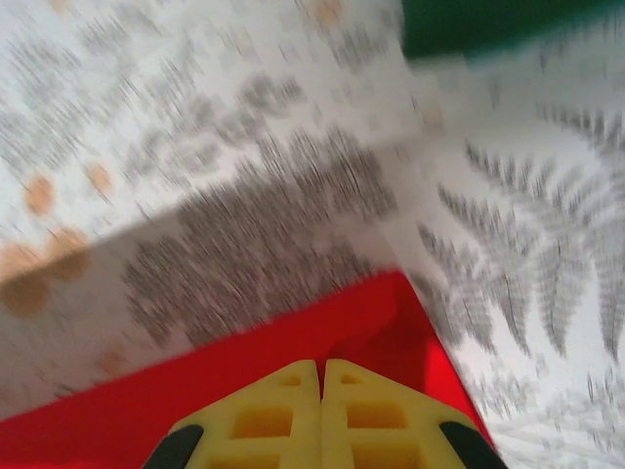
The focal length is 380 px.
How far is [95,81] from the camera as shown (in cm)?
20.2

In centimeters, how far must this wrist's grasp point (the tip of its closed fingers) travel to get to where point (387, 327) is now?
8.2

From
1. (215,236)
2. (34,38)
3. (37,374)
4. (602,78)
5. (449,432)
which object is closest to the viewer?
(449,432)

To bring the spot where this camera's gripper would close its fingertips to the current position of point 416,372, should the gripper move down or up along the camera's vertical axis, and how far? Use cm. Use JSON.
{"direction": "down", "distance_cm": 2.5}

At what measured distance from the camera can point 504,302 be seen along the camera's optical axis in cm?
15.6

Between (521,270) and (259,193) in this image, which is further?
(259,193)

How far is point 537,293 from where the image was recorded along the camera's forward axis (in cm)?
15.2

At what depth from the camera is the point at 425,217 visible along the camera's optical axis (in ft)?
0.531

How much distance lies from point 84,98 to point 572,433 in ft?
0.926

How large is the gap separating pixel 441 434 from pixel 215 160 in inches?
6.25

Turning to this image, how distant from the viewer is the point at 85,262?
21.4 cm

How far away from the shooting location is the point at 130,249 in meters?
0.205

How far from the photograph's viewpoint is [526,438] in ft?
0.520

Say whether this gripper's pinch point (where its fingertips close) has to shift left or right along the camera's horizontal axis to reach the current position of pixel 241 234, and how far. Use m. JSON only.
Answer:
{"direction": "left", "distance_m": 0.037}

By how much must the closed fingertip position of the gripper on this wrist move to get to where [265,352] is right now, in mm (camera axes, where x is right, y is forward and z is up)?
(-26, 94, -22)

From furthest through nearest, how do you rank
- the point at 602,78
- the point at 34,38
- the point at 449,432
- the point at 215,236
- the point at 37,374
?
the point at 37,374 > the point at 34,38 > the point at 215,236 > the point at 602,78 > the point at 449,432

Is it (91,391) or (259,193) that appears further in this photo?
(91,391)

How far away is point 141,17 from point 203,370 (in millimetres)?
184

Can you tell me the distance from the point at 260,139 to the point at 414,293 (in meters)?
0.099

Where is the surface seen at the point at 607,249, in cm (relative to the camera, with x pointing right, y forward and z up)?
(11.2, 14.4, -0.6)

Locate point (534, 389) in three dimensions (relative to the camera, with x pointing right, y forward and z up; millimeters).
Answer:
(91, 156, -64)

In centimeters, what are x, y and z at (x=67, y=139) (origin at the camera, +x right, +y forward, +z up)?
(-13.8, 21.0, 5.3)

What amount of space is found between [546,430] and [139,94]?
24.5cm

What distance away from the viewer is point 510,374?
0.158 metres

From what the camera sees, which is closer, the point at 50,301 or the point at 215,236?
the point at 215,236

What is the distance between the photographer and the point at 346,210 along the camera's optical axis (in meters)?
0.171

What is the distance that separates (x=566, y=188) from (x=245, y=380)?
167mm
